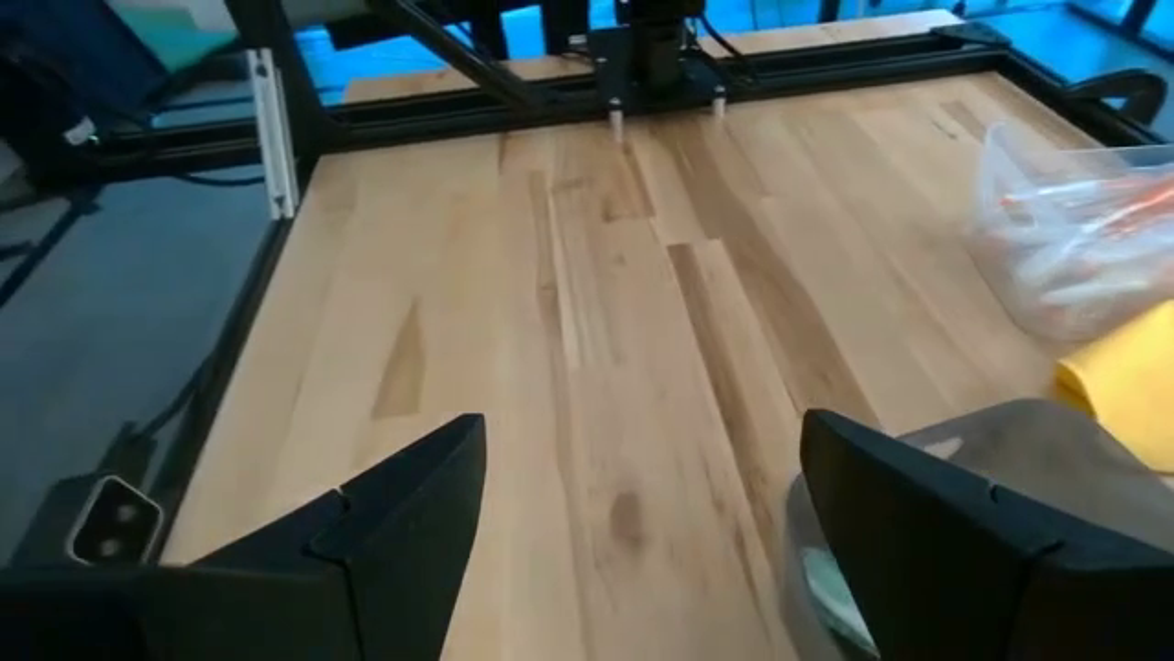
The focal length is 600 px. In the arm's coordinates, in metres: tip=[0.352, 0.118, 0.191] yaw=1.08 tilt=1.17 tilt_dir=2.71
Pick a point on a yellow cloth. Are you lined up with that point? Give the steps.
Yellow cloth: pixel (1114, 377)
Going straight down, the gripper lands: below the picture
Offset right in the picture ≈ 0.242 m
Offset up in the picture ≈ 0.143 m
Picture right, in the arm's axes = (cos(yaw), sin(yaw)) = (cos(1.08), sin(1.08)) = (0.471, 0.882)
Picture up, in the arm's axes = (-sin(yaw), cos(yaw)) = (-0.882, 0.471)
Move = offset right · picture right + offset up · picture up = 0.242 · (0.471, 0.882) + 0.143 · (-0.882, 0.471) = (-0.012, 0.281) m
Target = tip + move = (0.352, 0.118) + (-0.012, 0.281) = (0.340, 0.399) m
Length of the move = √((-0.012)² + 0.281²) = 0.281 m
Lined up (within 0.02 m)? 0.281 ≥ 0.02, so no
